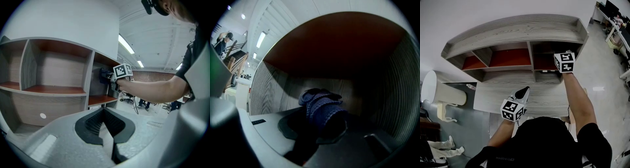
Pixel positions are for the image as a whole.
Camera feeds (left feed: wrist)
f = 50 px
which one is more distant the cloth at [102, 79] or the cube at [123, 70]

The cloth

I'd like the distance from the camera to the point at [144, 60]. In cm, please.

291.7 centimeters

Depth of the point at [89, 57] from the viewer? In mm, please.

222 millimeters

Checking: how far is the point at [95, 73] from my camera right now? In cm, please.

38.4 centimeters

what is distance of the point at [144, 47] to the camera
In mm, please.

1743 millimeters

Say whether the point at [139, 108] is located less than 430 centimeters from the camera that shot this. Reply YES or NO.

YES

